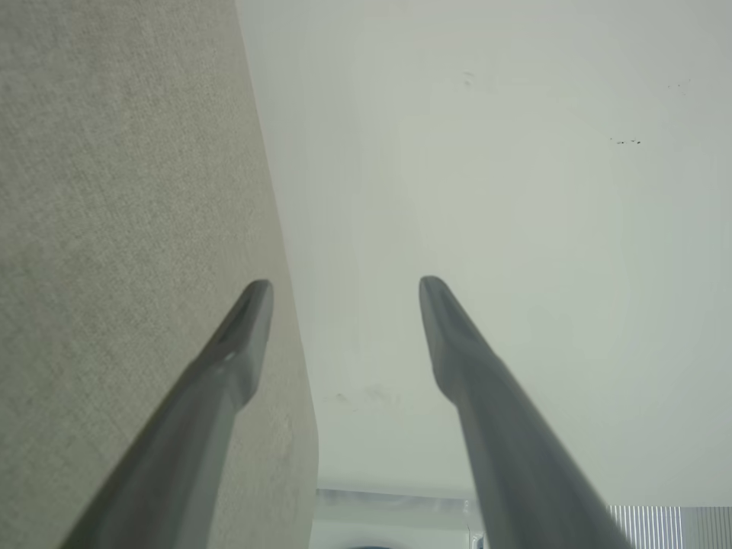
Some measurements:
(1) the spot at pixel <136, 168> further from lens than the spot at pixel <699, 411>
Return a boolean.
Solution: False
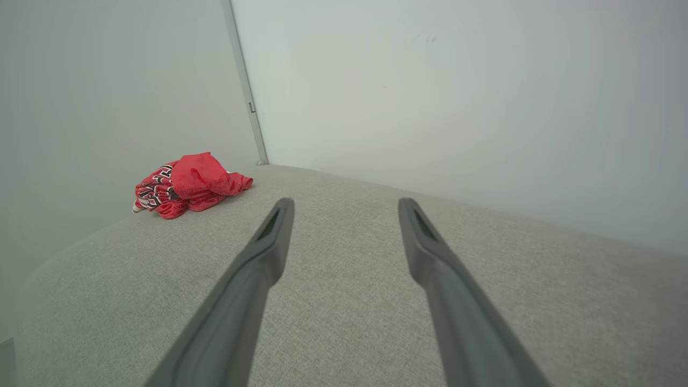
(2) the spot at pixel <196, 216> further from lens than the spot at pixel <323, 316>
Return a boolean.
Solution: True
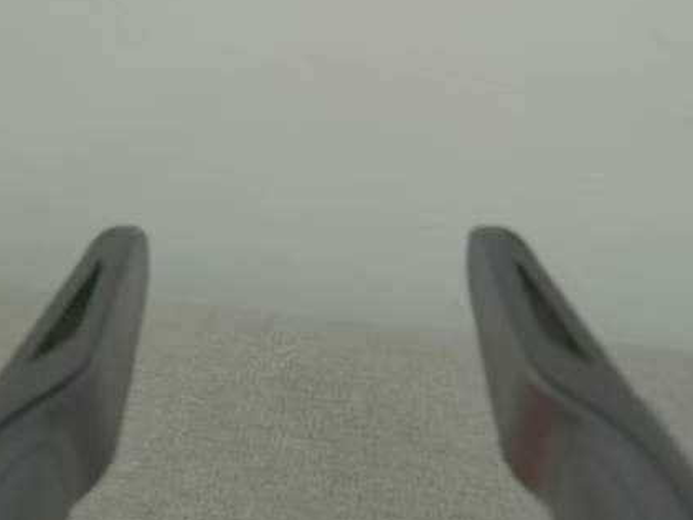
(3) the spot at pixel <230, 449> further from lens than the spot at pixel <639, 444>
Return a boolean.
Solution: True
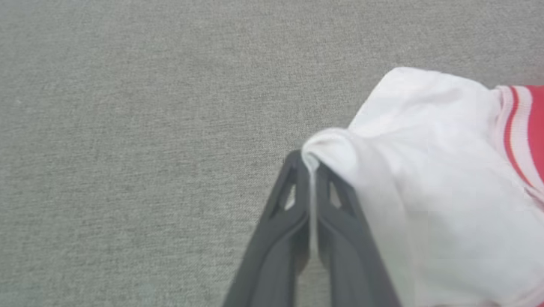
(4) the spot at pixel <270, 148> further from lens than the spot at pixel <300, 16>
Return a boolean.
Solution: False
